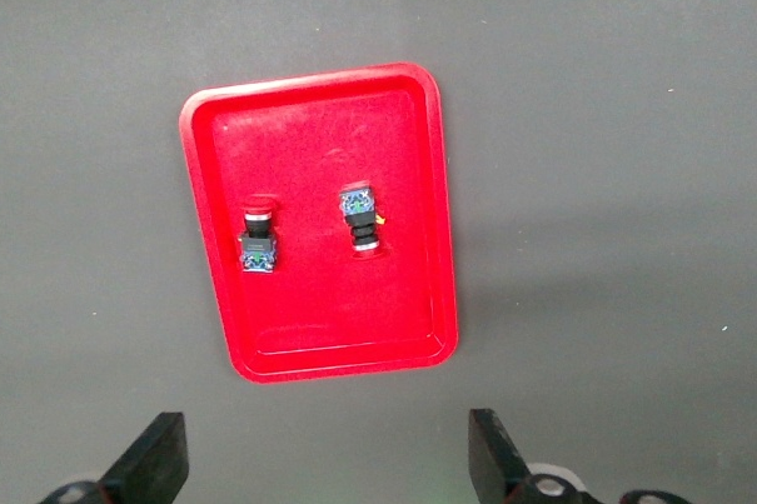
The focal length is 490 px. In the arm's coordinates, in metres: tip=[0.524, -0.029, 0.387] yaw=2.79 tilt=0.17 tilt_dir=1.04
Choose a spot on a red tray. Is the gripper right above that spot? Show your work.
Red tray: at (333, 310)
Going straight down, the gripper lands at: (360, 232)
Offset right in the picture ≈ -0.036 m
Offset up in the picture ≈ -0.100 m
Picture right, in the arm's axes = (cos(yaw), sin(yaw)) = (cos(2.79), sin(2.79)) = (-0.939, 0.344)
Picture up, in the arm's axes = (-sin(yaw), cos(yaw)) = (-0.344, -0.939)
Move = offset right × picture right + offset up × picture up = -0.036 × (-0.939, 0.344) + (-0.100) × (-0.344, -0.939) = (0.068, 0.082) m
Goal = tip + move = (0.524, -0.029) + (0.068, 0.082) = (0.592, 0.053) m
Distance to move = √(0.068² + 0.082²) = 0.107 m
Lined up (within 0.02 m)? 0.107 ≥ 0.02, so no
